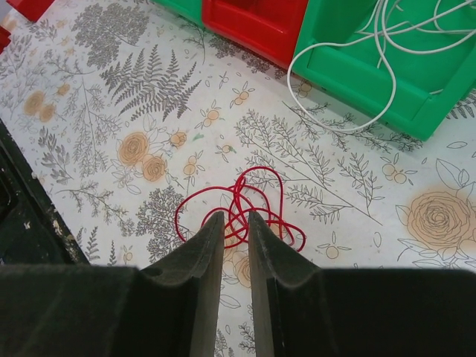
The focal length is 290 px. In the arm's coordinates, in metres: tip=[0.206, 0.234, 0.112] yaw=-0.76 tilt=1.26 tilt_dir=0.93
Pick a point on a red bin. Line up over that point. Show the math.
Red bin: at (265, 26)
Where the gripper would land: (279, 246)
Gap right in the image ≈ 0.009 m, ignoring height (the point only appears left of the landing spot because of the viewpoint)
Gap up in the image ≈ 0.178 m
Image right, in the arm's axes = (cos(yaw), sin(yaw)) = (cos(-0.76), sin(-0.76)) = (0.725, -0.689)
Image up, in the arm's axes = (-sin(yaw), cos(yaw)) = (0.689, 0.725)
Move = gap right × image right + gap up × image up = 0.009 × (0.725, -0.689) + 0.178 × (0.689, 0.725) = (0.129, 0.123) m
New position = tip + move = (0.206, 0.234) + (0.129, 0.123) = (0.335, 0.357) m
Length of the move = √(0.129² + 0.123²) = 0.178 m
Lined up before the move (within 0.02 m)? 0.178 ≥ 0.02, so no
